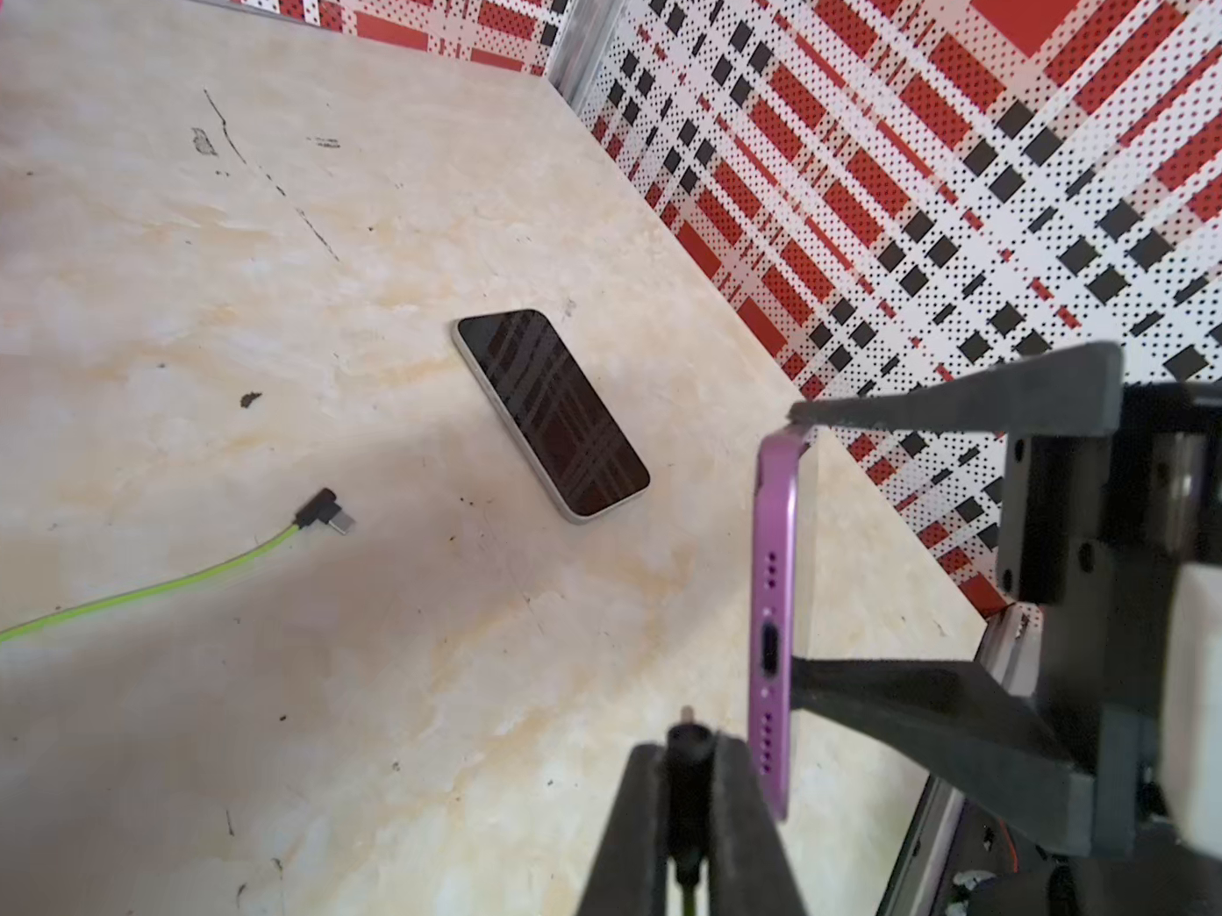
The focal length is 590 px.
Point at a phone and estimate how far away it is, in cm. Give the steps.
Location: (579, 450)
Edges: (489, 314), (615, 507)
Size in the image = √((615 − 489)² + (507 − 314)²) = 230 px
Real size ≈ 14.9 cm
Depth = focal length × real size / size in the image = 590 × 14.9 / 230 = 38.2 cm
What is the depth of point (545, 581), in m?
0.316
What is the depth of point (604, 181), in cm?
61.5
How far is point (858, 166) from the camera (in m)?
0.561
